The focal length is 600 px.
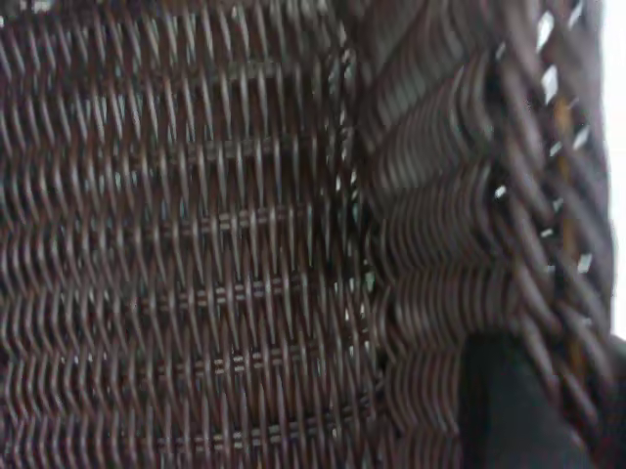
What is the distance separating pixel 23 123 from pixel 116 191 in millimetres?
38

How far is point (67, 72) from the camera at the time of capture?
0.660 ft

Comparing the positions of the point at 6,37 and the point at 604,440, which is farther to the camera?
the point at 6,37

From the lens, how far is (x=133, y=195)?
0.20 meters

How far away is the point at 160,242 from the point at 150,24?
7.3cm

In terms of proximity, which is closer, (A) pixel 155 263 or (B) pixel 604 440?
(B) pixel 604 440

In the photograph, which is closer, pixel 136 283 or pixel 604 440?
pixel 604 440

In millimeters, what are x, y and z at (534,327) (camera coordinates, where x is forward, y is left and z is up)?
(109, -39, -15)

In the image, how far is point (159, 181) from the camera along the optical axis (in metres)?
0.20

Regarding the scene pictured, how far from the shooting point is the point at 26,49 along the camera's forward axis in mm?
201

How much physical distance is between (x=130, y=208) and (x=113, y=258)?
0.02m

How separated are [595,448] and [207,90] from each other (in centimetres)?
15.8

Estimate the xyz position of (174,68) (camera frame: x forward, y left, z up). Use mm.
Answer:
(203, 49, 58)

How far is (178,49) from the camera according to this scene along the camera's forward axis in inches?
7.99

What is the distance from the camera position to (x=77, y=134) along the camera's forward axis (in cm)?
19.9

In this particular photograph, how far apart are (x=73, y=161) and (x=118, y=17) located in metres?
0.05

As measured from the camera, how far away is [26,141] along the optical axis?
0.20 metres

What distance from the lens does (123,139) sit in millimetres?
199

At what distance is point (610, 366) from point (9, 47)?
200mm

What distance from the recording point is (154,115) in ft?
0.66

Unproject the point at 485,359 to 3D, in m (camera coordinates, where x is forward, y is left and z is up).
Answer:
(0.112, -0.031, -0.022)
